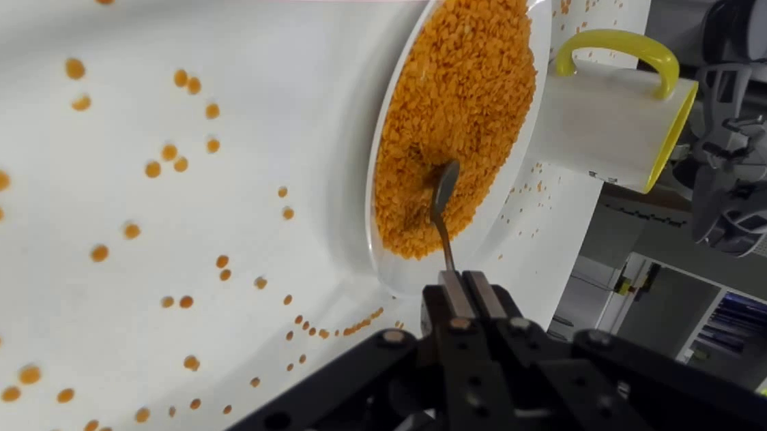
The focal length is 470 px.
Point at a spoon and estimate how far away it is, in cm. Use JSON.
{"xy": [442, 193], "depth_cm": 24.9}
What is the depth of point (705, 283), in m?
2.16
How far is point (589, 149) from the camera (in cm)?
33.3
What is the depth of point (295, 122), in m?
0.17
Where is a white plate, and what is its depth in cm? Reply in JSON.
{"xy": [402, 273], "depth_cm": 26.1}
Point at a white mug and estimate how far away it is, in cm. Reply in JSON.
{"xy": [615, 110], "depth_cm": 31.6}
